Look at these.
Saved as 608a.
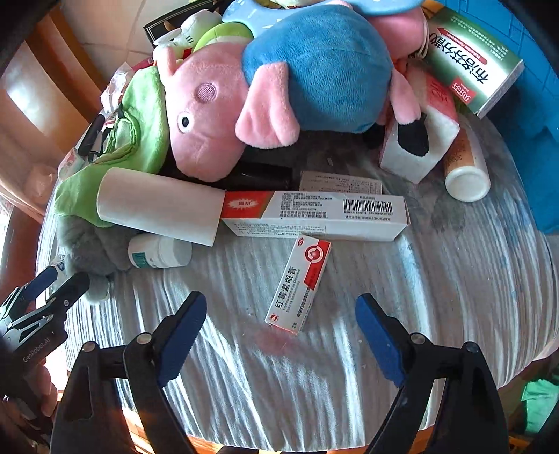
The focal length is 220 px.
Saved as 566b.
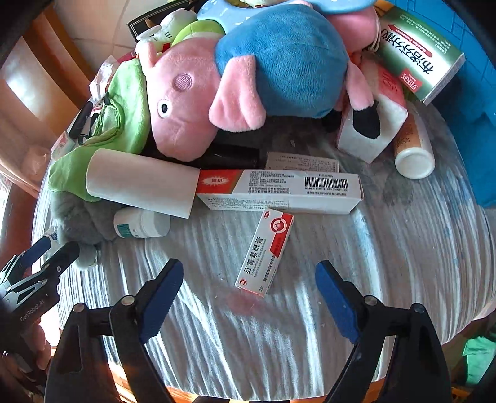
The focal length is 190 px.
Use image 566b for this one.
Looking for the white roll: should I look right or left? Left
